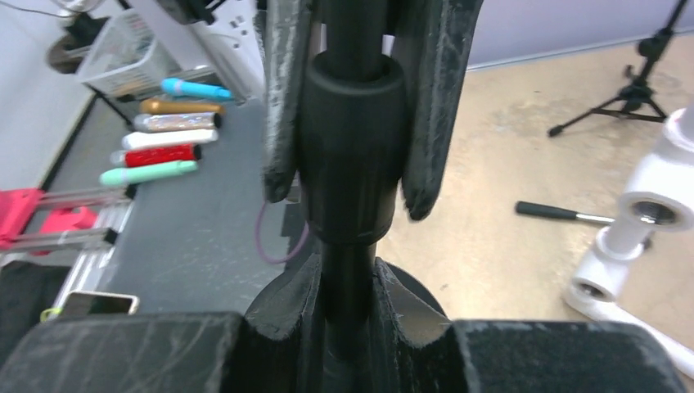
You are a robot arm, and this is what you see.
camera-to-spot at pixel (258,202) distance (cm)	67.8
distance between the spot at pixel (258,202) and the spot at pixel (623,37) (cm)	77.5
lens-to-spot at pixel (193,357) distance (cm)	3.5
point-to-point distance the spot at pixel (460,23)–the spot at pixel (224,75) (cm)	85.5
viewer distance to the spot at pixel (623,37) (cm)	68.1
the spot at pixel (461,257) depth (cm)	52.4
the spot at pixel (677,321) depth from viewpoint (cm)	41.4
distance camera to the spot at pixel (224,75) (cm)	81.9
